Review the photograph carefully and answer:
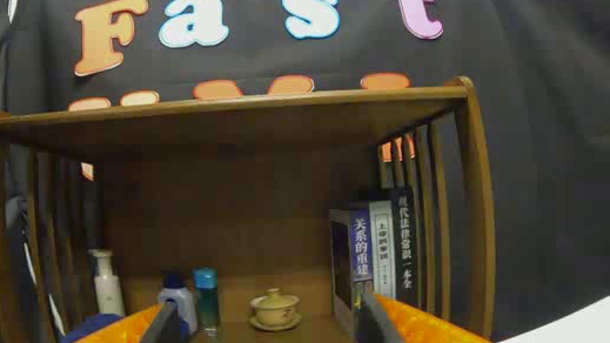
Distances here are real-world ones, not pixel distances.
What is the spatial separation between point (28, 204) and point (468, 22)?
159.9 cm

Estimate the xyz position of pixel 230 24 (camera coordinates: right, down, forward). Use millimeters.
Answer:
(-250, -584, 1200)

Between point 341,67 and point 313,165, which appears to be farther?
point 341,67

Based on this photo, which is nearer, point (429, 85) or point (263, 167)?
point (263, 167)

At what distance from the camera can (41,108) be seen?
105.0 centimetres

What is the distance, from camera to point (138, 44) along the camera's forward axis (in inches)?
45.06

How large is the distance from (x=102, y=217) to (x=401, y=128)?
59.0cm

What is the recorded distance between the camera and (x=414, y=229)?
0.559 metres

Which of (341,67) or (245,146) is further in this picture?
(341,67)

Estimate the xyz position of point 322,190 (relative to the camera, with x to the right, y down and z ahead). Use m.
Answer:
(0.035, 0.044, 0.737)

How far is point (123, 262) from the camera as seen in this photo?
677mm

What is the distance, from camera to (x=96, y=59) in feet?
3.668

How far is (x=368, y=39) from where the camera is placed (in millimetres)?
1271

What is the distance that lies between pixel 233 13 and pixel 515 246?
142.0 centimetres

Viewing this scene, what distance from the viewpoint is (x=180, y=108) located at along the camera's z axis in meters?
0.363

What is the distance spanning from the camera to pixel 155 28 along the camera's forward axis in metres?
1.159

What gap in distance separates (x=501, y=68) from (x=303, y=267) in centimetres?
121.6

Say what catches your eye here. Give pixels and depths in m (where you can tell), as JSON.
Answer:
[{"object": "white bottle", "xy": [176, 298]}, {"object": "white vase", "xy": [107, 282], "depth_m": 0.589}]
